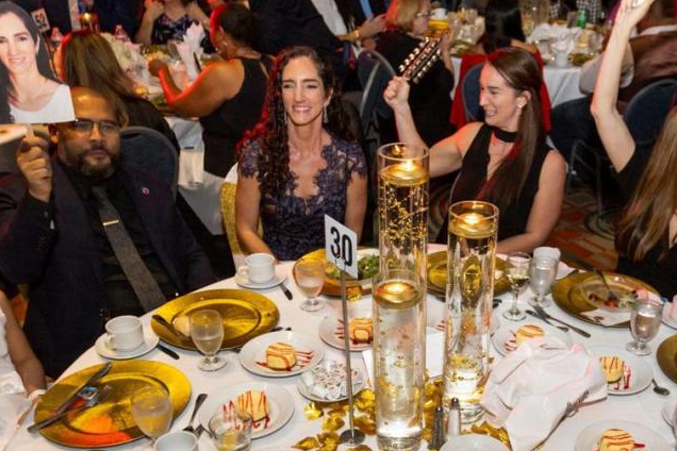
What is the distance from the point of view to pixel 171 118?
425cm

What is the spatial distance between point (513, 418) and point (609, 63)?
1547 mm

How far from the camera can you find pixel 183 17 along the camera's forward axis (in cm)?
544

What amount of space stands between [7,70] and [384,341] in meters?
1.36

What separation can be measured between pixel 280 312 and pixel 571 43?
13.9 feet

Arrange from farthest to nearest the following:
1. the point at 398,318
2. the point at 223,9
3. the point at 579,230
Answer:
the point at 579,230
the point at 223,9
the point at 398,318

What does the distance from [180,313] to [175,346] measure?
172 mm

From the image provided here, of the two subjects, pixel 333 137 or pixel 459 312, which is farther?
pixel 333 137

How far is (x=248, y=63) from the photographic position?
151 inches

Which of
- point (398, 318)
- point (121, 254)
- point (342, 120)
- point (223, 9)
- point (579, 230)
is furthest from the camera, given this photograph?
point (579, 230)

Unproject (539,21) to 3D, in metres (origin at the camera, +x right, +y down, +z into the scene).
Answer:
(1.75, -1.79, 6.19)

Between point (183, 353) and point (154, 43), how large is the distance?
4.35 m

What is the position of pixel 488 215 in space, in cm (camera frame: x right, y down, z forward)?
(33, -2, 159)

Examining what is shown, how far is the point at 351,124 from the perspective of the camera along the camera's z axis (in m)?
3.12

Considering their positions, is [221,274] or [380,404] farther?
[221,274]

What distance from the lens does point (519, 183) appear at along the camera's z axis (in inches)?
112

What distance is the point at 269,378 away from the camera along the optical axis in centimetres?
184

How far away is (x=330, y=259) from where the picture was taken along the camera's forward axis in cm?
168

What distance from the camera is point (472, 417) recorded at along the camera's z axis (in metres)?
1.69

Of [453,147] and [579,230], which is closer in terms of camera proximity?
[453,147]

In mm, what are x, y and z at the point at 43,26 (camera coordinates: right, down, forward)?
(-1707, -1154, 3831)

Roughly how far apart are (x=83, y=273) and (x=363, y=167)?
123 centimetres

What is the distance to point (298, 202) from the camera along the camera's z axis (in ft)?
9.54
